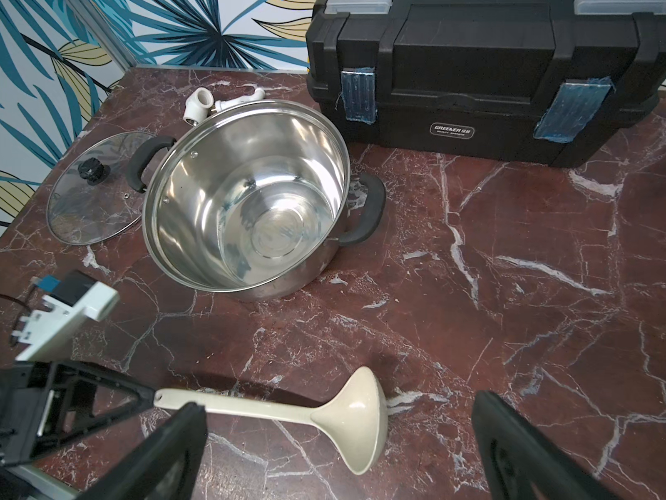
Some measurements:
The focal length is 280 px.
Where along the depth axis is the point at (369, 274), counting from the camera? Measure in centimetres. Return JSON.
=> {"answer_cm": 39.5}
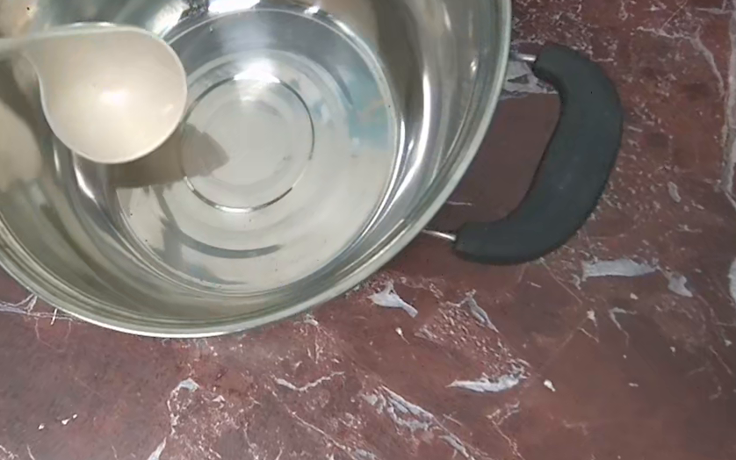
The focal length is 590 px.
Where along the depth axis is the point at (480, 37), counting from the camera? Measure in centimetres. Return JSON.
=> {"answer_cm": 26.1}
